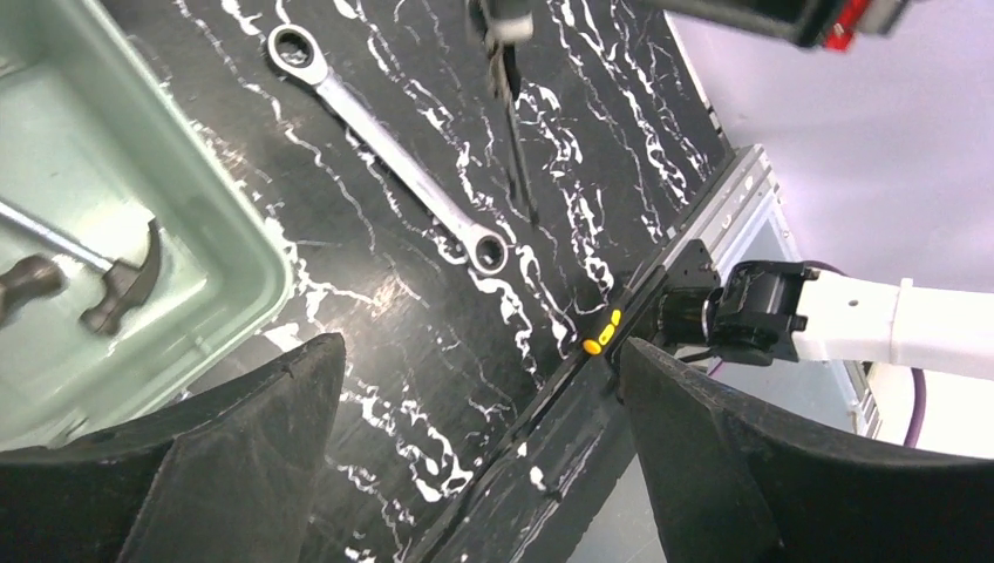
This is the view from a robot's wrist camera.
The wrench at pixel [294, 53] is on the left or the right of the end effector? Left
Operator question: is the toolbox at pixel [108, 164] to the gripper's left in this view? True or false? True
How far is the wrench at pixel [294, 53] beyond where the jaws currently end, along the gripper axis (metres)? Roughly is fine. About 0.25 metres
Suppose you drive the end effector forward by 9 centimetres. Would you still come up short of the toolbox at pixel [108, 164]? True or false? True
